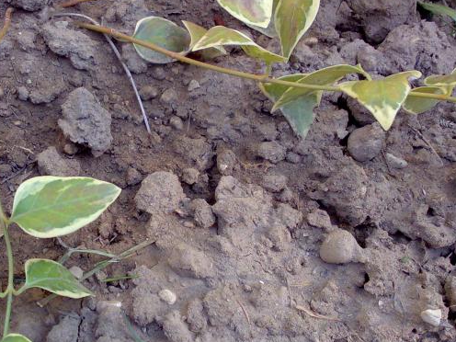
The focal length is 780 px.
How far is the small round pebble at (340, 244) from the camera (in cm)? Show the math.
Edge pixels: (319, 249), (361, 248)
Real size: about 2.1 cm
Apparent size = sqrt((361 - 319)^2 + (249 - 248)^2) = 42 px
Distance = focal length * real size / apparent size = 780 * 2.1 / 42 = 39.0 cm
